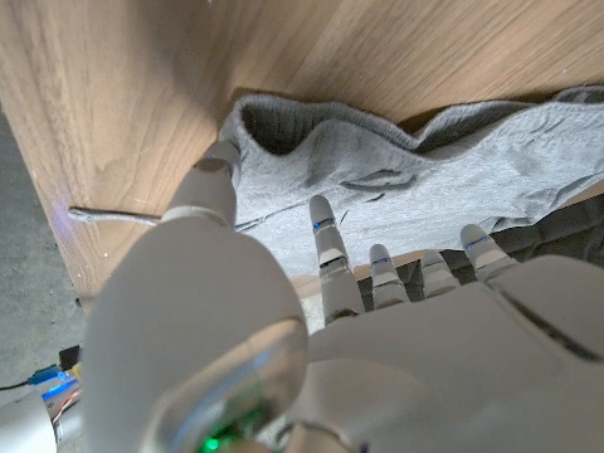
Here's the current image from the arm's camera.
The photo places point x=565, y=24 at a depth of 5.3 inches.
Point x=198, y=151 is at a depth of 6.8 inches.
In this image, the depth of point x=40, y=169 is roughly 6.4 inches.
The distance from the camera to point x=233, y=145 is 5.6 inches.
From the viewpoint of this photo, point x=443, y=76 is 6.0 inches away.
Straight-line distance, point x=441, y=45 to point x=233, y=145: 4.3 inches.
